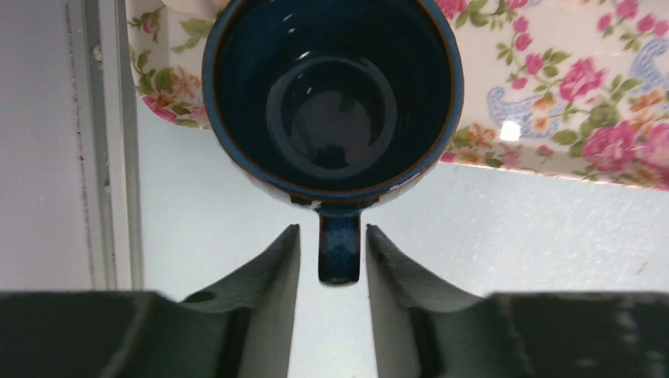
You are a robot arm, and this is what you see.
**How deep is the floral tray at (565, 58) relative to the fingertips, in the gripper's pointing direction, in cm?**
About 6.6 cm, forward only.

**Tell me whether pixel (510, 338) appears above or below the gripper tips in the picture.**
In the picture, pixel (510, 338) is below the gripper tips.

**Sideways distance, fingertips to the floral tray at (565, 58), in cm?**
Roughly 10.8 cm to the right for the floral tray at (565, 58).

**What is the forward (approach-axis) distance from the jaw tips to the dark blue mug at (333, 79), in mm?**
It's 35 mm.

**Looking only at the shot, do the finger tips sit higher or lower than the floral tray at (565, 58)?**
The finger tips are lower in the shot.

